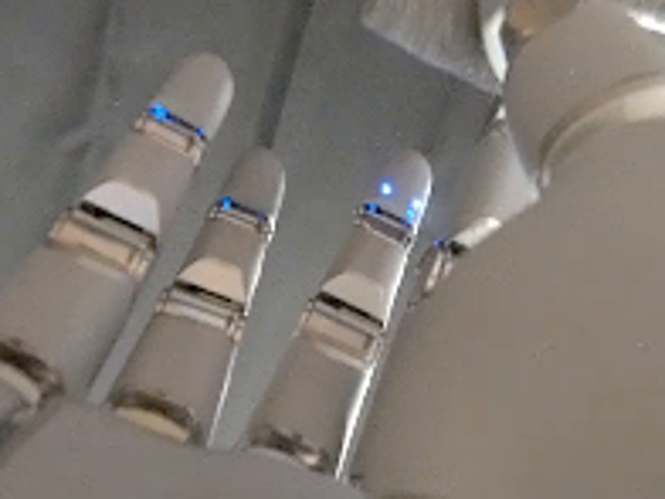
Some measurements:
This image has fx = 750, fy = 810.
> The spot at x=1, y=229 further away than the spot at x=554, y=269?
yep
> Camera-to-spot at x=578, y=385 range (mm)? Use a full sentence.
From the look of it, the spot at x=578, y=385 is 53 millimeters from the camera.
> Guess how far the spot at x=595, y=52 is from the lens. (in mm) Use a full sentence.
From the look of it, the spot at x=595, y=52 is 84 millimeters from the camera.
> Can you see whether the spot at x=561, y=113 or the spot at x=466, y=327 is farther from the camera? Use a full sentence.
Checking the spot at x=561, y=113 against the spot at x=466, y=327, the farther from the camera turns out to be the spot at x=561, y=113.
> What's the distance from my viewpoint to the spot at x=103, y=15 (mm)? Use a full sentence.
Along the camera's viewing axis, the spot at x=103, y=15 is 336 millimeters out.
> Estimate the real-world distance between the spot at x=554, y=269 and the spot at x=1, y=229. (in mm) Use a full sentence.
In the real scene, the spot at x=554, y=269 and the spot at x=1, y=229 are separated by 333 millimeters, point to point.
> distance the spot at x=103, y=15 and the spot at x=595, y=52
(in mm) Use a full sentence.
The spot at x=103, y=15 and the spot at x=595, y=52 sit about 293 millimeters from each other.
